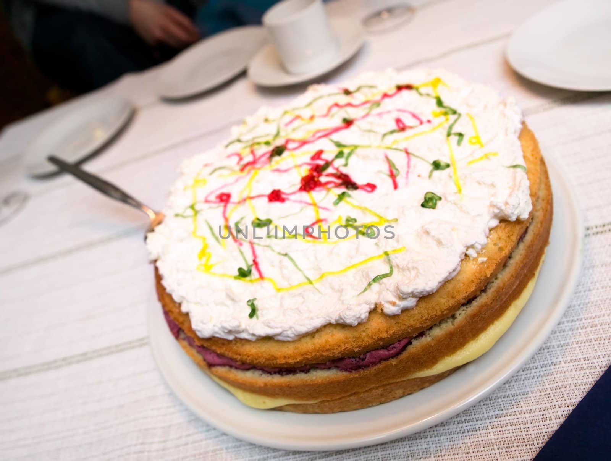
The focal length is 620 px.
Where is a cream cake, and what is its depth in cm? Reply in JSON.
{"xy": [354, 241], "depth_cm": 38.1}
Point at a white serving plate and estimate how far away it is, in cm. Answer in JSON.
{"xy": [210, 62], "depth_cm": 78.5}
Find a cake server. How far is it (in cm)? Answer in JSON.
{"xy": [108, 190], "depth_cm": 55.9}
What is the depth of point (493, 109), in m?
0.425
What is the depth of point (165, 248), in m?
0.436
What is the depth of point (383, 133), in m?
0.451
